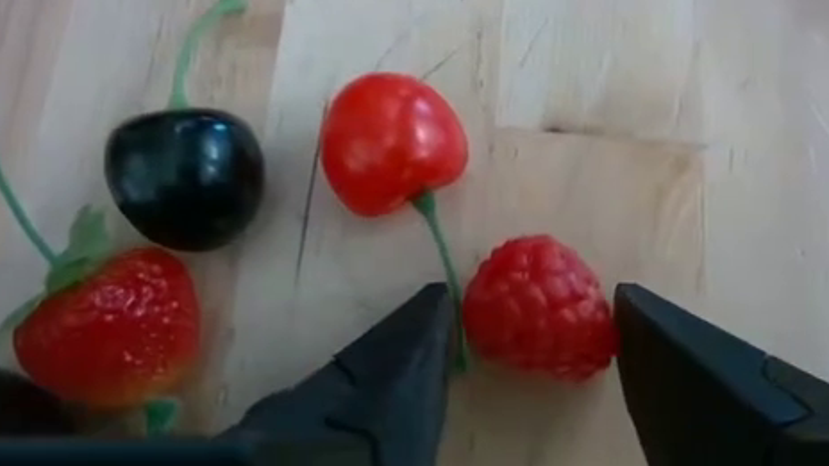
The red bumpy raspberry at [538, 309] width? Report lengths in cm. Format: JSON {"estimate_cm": 2.6}
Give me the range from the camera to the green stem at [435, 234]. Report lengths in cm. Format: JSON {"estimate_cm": 11.3}
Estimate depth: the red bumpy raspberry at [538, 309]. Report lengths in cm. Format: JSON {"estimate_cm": 9.7}
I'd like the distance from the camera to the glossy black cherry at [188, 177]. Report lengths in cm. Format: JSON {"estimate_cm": 9.4}
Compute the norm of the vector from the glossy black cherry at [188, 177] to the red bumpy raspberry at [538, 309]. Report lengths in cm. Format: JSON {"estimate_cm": 6.1}
